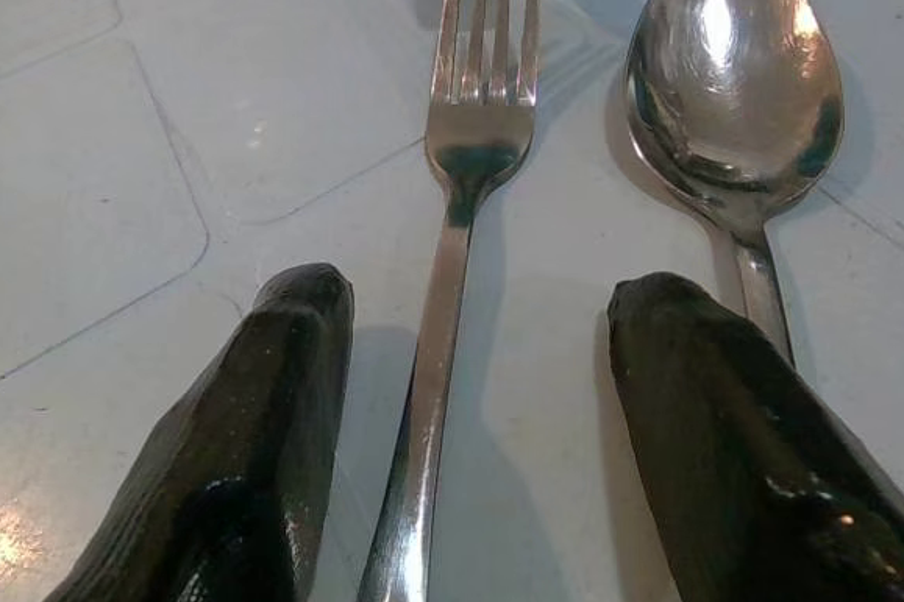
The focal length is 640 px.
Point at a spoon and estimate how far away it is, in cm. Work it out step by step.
Pixel: (733, 80)
Edges: (628, 120), (828, 164)
Apparent size = sqrt((828 - 628)^2 + (164 - 120)^2) = 205 px
Physical size ≈ 3.6 cm
Depth = focal length * physical size / apparent size = 640 * 3.6 / 205 = 11.2 cm
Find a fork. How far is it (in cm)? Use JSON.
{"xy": [455, 251], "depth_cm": 11.5}
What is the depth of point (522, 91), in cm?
13.9
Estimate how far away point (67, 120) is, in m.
0.155
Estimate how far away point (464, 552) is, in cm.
8.6
